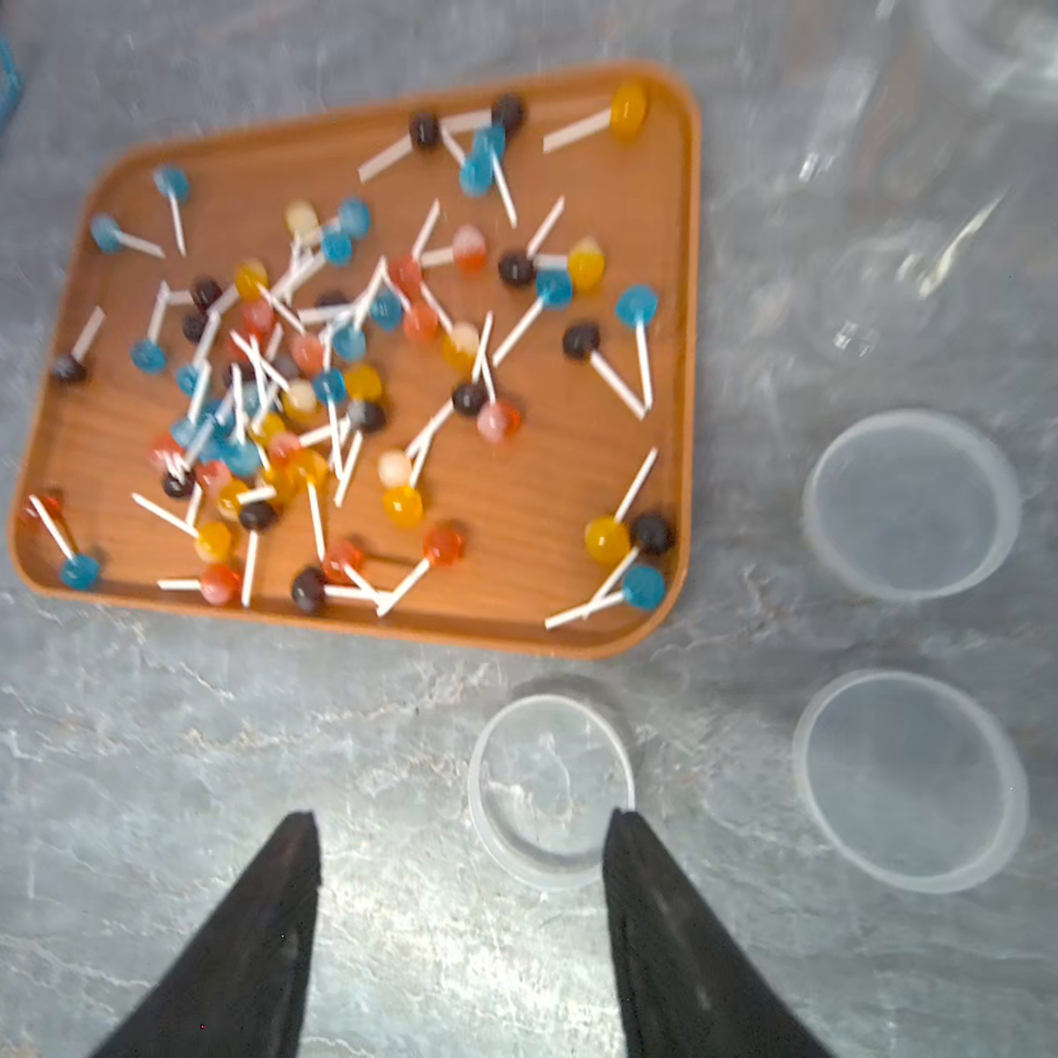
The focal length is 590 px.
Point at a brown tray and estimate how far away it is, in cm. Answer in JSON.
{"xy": [519, 494], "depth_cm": 22.8}
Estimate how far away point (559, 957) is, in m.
0.195
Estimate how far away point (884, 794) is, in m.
0.179
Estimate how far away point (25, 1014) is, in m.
0.247
